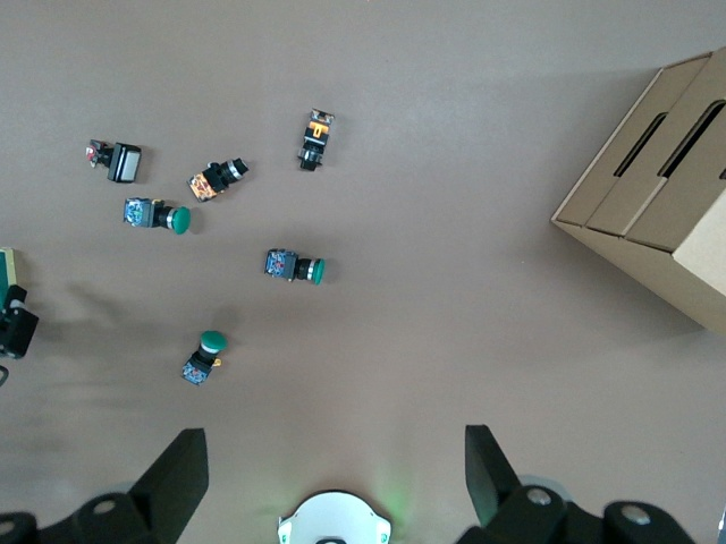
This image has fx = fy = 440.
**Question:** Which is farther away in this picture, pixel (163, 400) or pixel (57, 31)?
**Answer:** Pixel (163, 400) is further.

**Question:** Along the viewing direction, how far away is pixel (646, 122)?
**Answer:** 54.1cm from the camera.

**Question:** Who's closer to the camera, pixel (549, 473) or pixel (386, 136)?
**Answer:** Pixel (386, 136) is closer.

